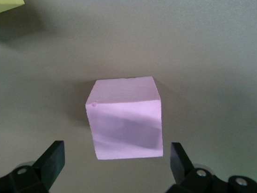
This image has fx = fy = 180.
Do you know how wide the pink block at (125,118) is (millimetres)? Number only. 62
Give me the depth of the pink block at (125,118). Report lengths in millimetres. Number only. 150
